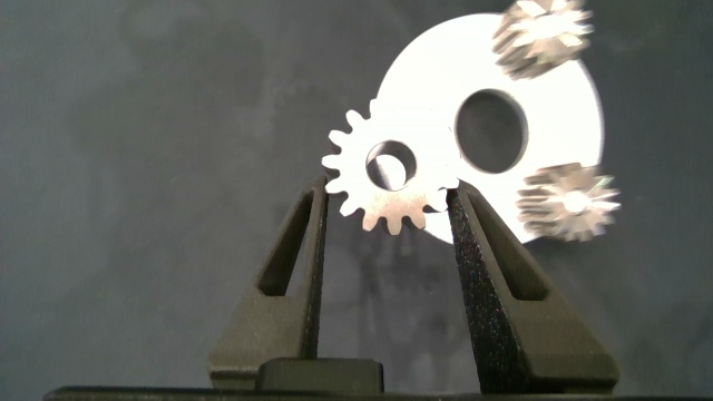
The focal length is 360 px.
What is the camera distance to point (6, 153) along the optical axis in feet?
0.62

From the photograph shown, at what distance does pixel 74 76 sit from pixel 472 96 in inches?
8.83

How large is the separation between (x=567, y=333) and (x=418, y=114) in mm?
72

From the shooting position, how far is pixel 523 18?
187mm

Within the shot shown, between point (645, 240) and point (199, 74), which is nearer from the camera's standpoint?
point (199, 74)

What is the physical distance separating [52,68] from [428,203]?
0.702 feet

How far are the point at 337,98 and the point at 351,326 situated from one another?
5.23 inches

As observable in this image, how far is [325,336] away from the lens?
20.8cm

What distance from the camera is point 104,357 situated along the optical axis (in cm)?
19.4

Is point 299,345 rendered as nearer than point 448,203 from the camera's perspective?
Yes

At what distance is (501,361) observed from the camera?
0.08 m

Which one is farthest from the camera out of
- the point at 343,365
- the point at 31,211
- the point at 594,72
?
the point at 594,72

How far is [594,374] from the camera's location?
0.06 metres

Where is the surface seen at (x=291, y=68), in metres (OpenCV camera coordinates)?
(-0.037, -0.075, 0.206)

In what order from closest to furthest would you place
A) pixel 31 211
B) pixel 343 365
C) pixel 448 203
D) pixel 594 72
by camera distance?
pixel 343 365 < pixel 448 203 < pixel 31 211 < pixel 594 72

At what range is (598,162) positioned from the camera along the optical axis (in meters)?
0.23

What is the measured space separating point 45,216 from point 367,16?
0.21m

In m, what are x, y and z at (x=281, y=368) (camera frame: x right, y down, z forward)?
(-0.013, 0.029, 0.062)

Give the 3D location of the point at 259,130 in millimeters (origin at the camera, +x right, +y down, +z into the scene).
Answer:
(-55, -39, 204)

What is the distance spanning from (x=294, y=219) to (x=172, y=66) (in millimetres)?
154

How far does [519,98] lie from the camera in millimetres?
217

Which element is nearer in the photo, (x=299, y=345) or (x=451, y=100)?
(x=299, y=345)

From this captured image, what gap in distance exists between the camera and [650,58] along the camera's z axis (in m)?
0.23
